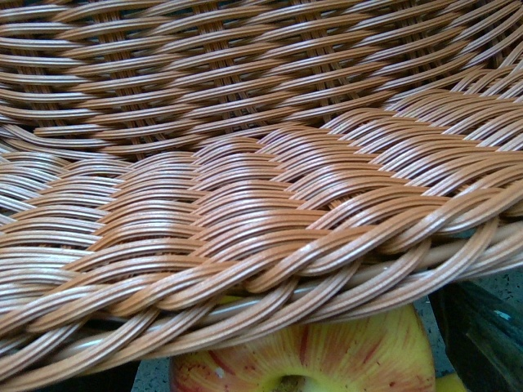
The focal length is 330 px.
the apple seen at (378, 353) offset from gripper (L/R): 2 centimeters to the right
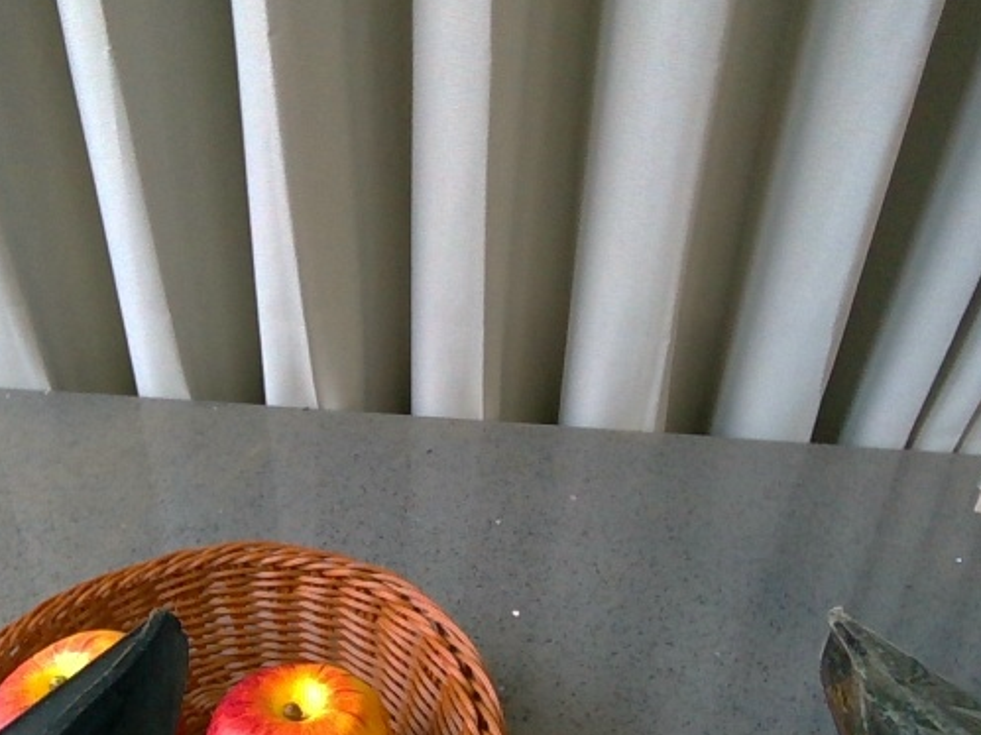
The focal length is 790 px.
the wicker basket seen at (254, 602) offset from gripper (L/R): 10 centimeters to the left
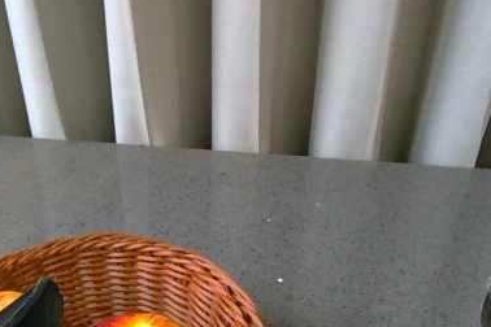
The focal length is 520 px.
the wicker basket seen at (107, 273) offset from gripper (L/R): 10 centimeters to the left
